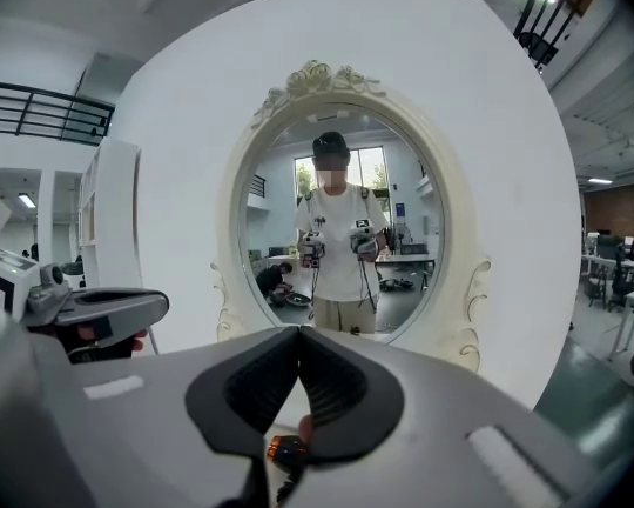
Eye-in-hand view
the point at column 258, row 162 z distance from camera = 38.8 centimeters
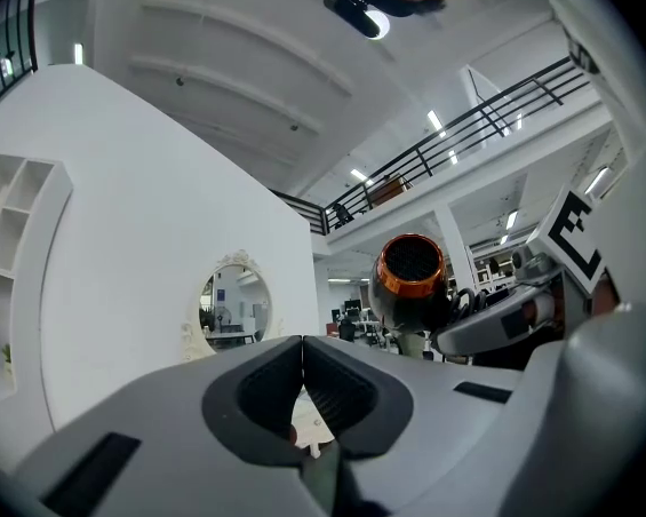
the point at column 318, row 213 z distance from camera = 420.7 centimeters
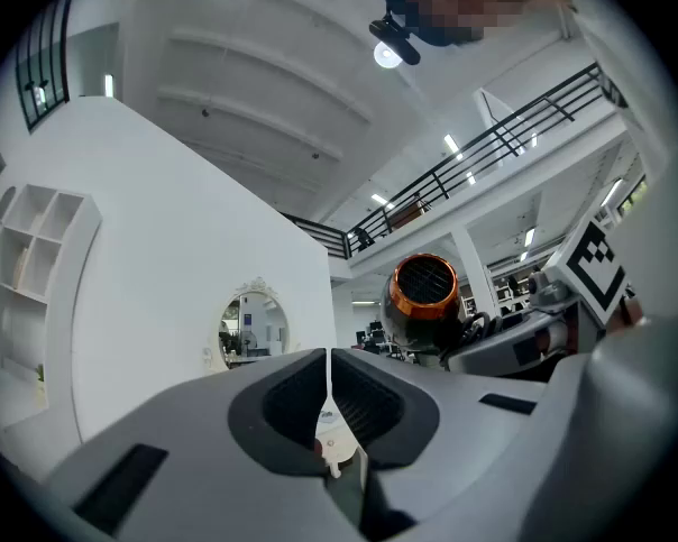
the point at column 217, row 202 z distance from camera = 107.5 centimeters
